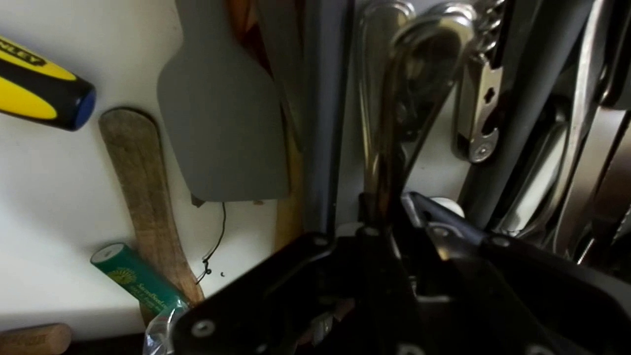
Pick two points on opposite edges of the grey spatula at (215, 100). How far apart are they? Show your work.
Physical size ≈ 5.4 cm
Opposite edges: (160, 108), (277, 93)
Apparent size = √((277 - 160)² + (108 - 93)²) = 118 px
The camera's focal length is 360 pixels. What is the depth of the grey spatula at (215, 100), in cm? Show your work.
Depth = focal length · physical size / apparent size = 360 · 5.4 / 118 = 16.5 cm
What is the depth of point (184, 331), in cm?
8.1
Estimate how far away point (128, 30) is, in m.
0.154
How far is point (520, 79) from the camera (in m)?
0.174
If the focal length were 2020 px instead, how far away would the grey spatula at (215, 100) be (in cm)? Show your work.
Depth = focal length · physical size / apparent size = 2020 · 5.4 / 118 = 92.4 cm
